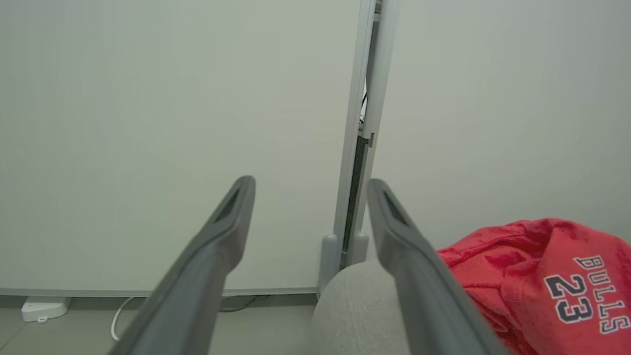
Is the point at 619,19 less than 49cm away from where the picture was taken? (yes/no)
No.
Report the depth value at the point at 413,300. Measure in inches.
About 2.7in.
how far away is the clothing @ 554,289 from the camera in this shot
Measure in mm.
About 220mm.
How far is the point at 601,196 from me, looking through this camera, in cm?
About 80.3cm.
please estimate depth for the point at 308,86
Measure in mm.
About 588mm.
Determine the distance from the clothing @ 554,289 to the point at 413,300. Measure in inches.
About 9.1in.
